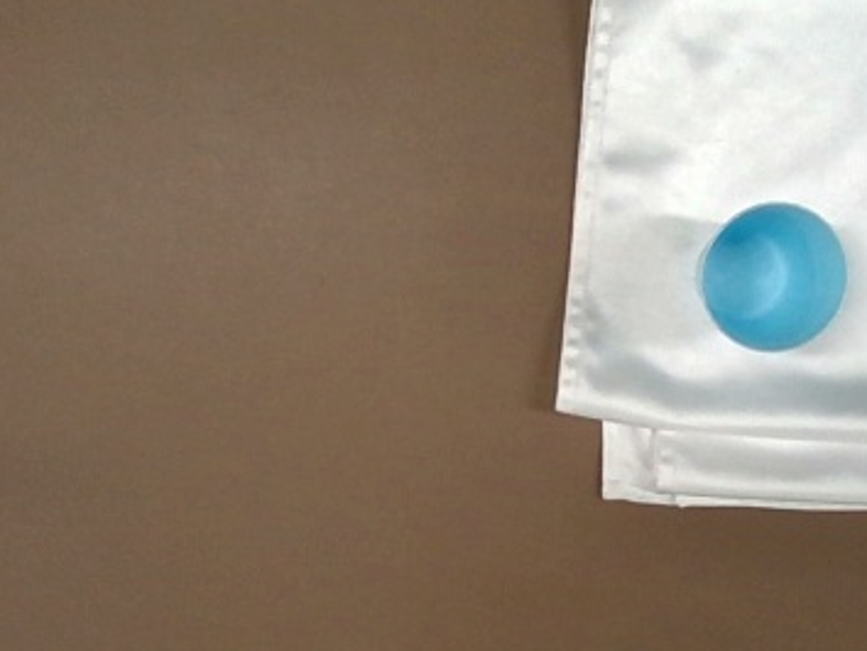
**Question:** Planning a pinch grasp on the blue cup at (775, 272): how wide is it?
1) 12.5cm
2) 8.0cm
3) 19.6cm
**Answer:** 2

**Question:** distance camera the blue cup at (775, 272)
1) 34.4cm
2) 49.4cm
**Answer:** 2

